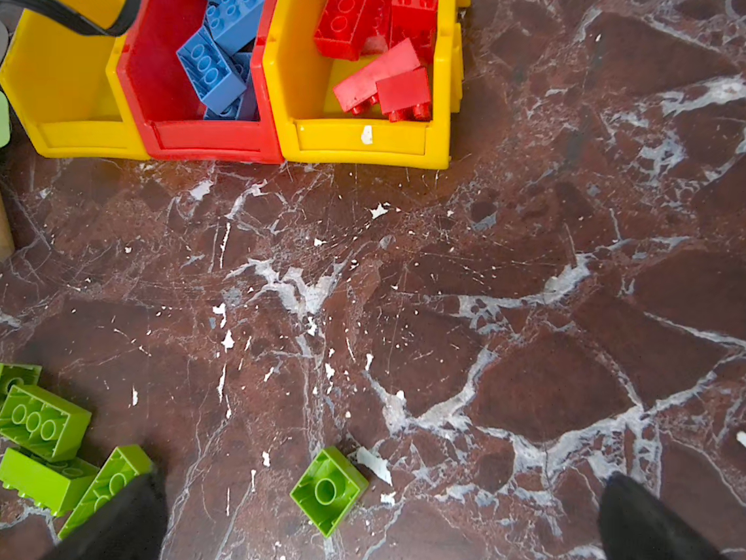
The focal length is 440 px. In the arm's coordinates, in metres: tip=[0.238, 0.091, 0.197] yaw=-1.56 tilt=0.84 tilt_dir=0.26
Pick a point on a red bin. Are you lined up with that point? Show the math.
Red bin: at (207, 143)
Going straight down, the gripper lands at: (456, 439)
Gap right in the image ≈ -0.170 m
Gap up in the image ≈ 0.196 m
Image right, in the arm's axes = (cos(yaw), sin(yaw)) = (cos(-1.56), sin(-1.56)) = (0.011, -1.000)
Image up, in the arm's axes = (-sin(yaw), cos(yaw)) = (1.000, 0.011)
Move = gap right * image right + gap up * image up = -0.170 * (0.011, -1.000) + 0.196 * (1.000, 0.011) = (0.194, 0.172) m
Goal = tip + move = (0.238, 0.091) + (0.194, 0.172) = (0.432, 0.263) m
Distance to move = sqrt(0.194^2 + 0.172^2) = 0.259 m
Lined up (within 0.02 m)? 0.259 >= 0.02, so no
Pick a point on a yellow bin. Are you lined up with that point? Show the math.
Yellow bin: at (361, 139)
Going straight down, the gripper lands at: (456, 439)
Gap right in the image ≈ -0.047 m
Gap up in the image ≈ 0.177 m
Image right, in the arm's axes = (cos(yaw), sin(yaw)) = (cos(-1.56), sin(-1.56)) = (0.011, -1.000)
Image up, in the arm's axes = (-sin(yaw), cos(yaw)) = (1.000, 0.011)
Move = gap right * image right + gap up * image up = -0.047 * (0.011, -1.000) + 0.177 * (1.000, 0.011) = (0.176, 0.049) m
Goal = tip + move = (0.238, 0.091) + (0.176, 0.049) = (0.414, 0.140) m
Distance to move = sqrt(0.176^2 + 0.049^2) = 0.183 m
Lined up (within 0.02 m)? 0.183 >= 0.02, so no
